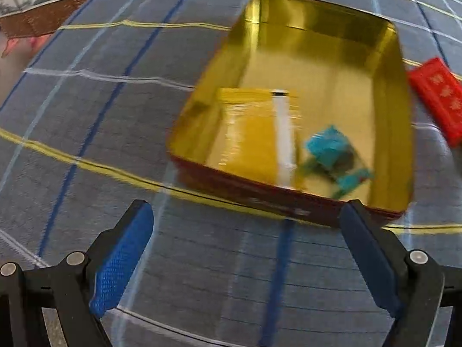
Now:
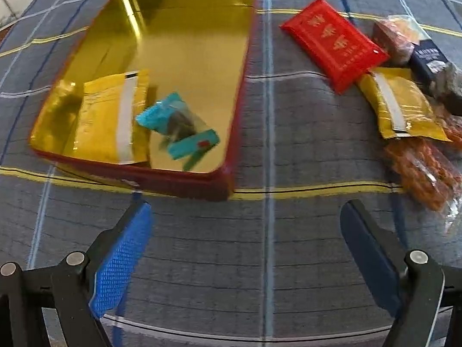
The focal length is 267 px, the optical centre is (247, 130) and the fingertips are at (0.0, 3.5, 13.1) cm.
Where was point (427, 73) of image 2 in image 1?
out of view
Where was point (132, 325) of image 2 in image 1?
out of view
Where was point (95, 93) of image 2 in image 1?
[235, 103]
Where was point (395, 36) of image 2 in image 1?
out of view
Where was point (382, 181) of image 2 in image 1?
out of view
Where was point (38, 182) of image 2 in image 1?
[147, 190]
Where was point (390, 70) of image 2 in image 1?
out of view
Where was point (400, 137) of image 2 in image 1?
out of view
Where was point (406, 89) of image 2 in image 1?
out of view
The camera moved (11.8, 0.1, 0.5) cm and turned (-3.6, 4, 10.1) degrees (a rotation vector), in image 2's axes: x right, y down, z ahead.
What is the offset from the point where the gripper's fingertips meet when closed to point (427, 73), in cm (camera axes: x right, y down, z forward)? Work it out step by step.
Same point in image 1: out of view, so can't triangulate
Depth by eye ~ 22.5 cm
Right of the camera ~ 18.7 cm
Down from the camera ~ -5.9 cm
From the fingertips = (right, down, depth) - fingertips = (18.7, -5.9, 22.5) - (0.0, 3.5, 13.1) = (18.7, -9.4, 9.4) cm
If I closed now, would that point be between the fingertips? no
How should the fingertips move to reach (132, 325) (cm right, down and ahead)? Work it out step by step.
Same point in image 1: out of view, so can't triangulate
Depth by eye ~ 14.1 cm
Right of the camera ~ -8.3 cm
Down from the camera ~ 14.1 cm
From the fingertips = (right, down, depth) - fingertips = (-8.3, 14.1, 14.1) - (0.0, 3.5, 13.1) = (-8.3, 10.6, 1.0) cm
If I closed now, would that point be between the fingertips? no
